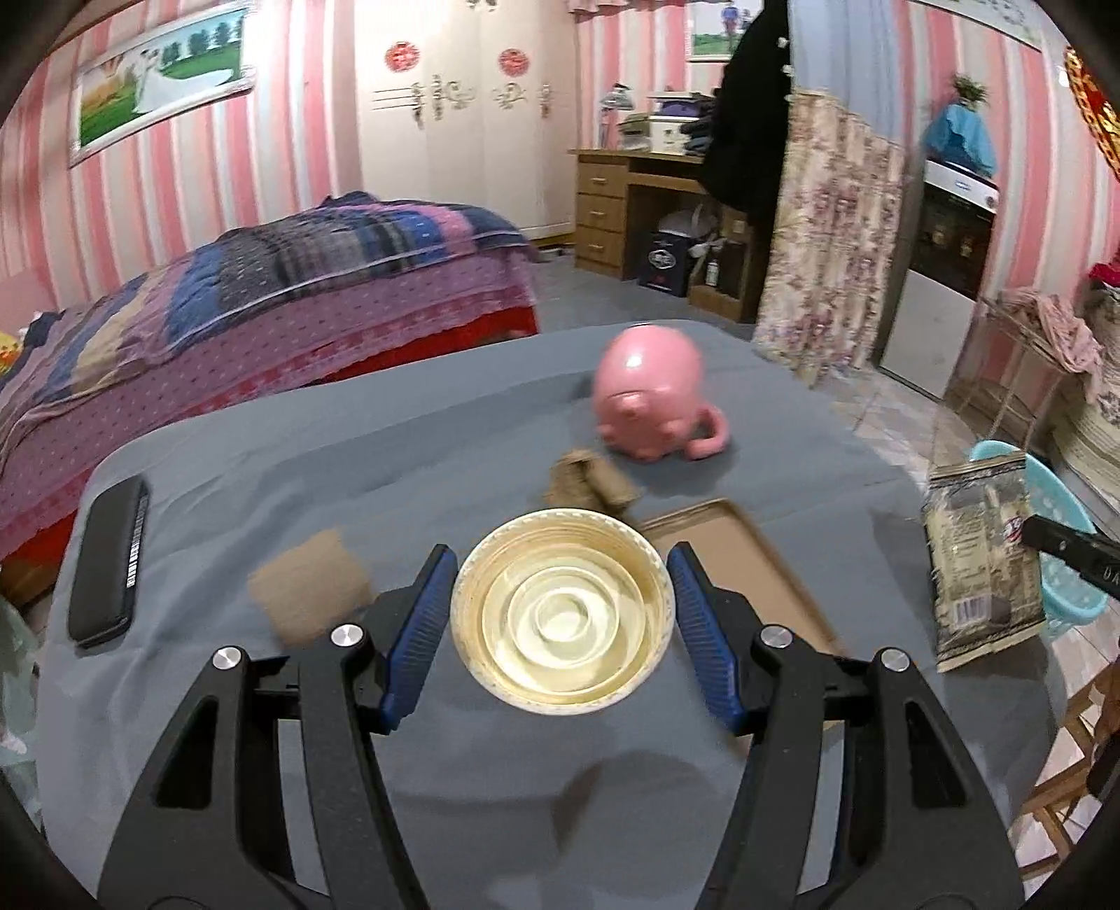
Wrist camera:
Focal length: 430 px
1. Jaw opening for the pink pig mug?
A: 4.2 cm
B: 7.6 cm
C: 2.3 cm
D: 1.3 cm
B
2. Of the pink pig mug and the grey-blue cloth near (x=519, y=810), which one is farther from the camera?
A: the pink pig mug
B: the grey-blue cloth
A
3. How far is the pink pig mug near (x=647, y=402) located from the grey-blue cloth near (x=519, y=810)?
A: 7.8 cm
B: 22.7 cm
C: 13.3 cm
B
